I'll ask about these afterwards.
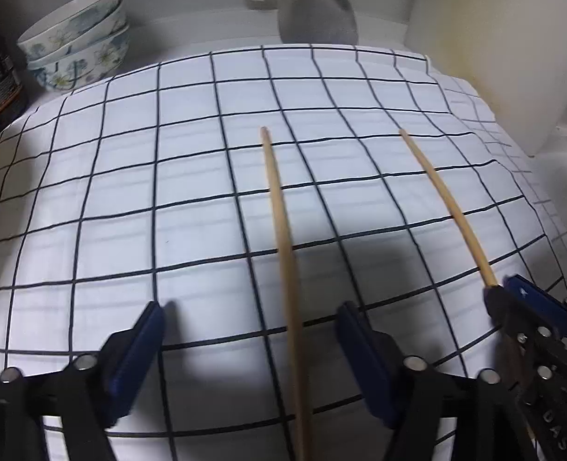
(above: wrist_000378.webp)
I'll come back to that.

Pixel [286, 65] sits 22.7 centimetres from the camera.
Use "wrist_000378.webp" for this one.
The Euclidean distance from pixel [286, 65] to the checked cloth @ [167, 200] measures 16.6 centimetres.
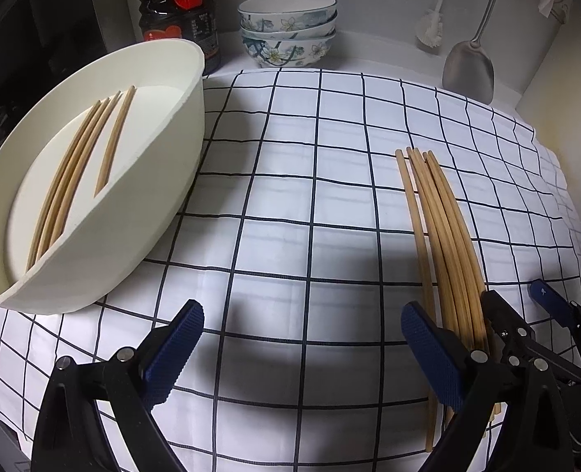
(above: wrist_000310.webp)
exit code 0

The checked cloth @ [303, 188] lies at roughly 18.6 centimetres from the camera.
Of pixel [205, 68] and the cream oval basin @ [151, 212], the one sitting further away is pixel [205, 68].
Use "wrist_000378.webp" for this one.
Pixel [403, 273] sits 14.2 centimetres from the camera.
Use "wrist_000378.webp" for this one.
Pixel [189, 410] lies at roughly 9.6 centimetres from the camera.
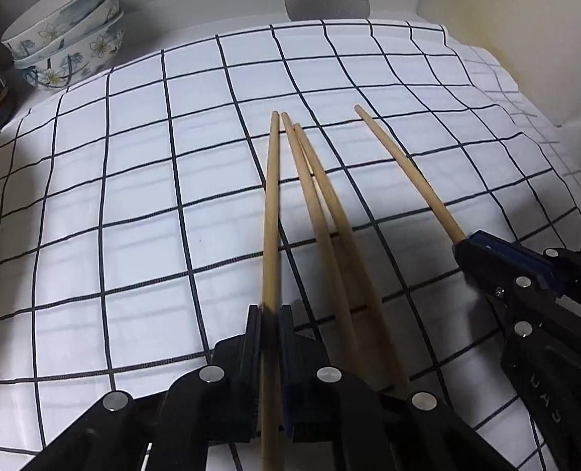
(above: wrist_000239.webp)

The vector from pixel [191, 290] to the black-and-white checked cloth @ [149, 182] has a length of 7.3 centimetres.
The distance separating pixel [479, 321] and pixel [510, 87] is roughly 28.8 centimetres.
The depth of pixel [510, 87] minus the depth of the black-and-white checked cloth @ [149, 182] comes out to 8.9 centimetres.
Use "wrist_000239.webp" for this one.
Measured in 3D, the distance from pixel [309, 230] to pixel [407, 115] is 12.8 centimetres.
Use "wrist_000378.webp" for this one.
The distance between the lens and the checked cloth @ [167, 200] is 15.2 centimetres.
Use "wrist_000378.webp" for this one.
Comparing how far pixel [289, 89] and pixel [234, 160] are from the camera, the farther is pixel [289, 89].
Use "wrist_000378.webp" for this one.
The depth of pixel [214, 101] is 20.3 centimetres.
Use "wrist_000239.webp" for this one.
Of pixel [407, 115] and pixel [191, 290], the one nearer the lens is pixel [191, 290].
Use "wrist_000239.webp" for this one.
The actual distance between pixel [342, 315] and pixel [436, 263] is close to 6.0 centimetres.
